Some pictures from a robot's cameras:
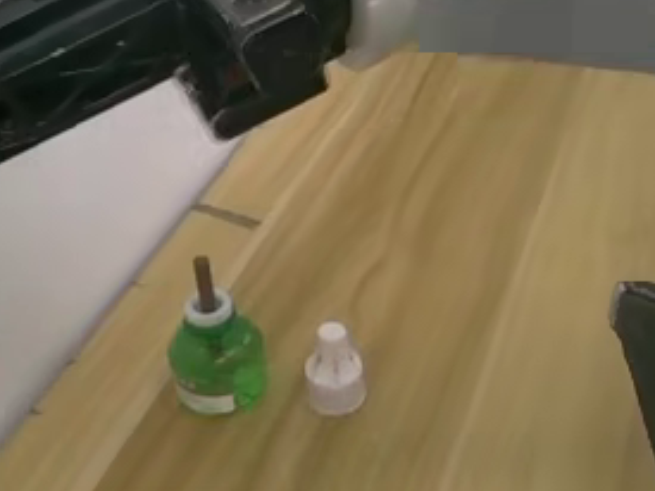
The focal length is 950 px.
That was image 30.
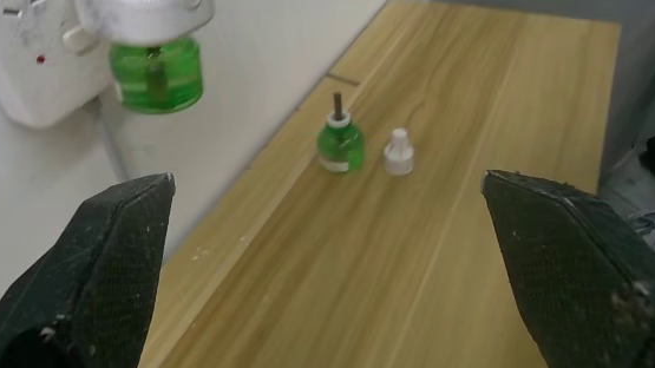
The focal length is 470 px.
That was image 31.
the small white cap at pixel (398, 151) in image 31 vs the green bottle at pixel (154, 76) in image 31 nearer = The green bottle.
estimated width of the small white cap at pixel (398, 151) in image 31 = 2.6 centimetres.
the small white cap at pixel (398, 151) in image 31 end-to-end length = 4.3 centimetres.
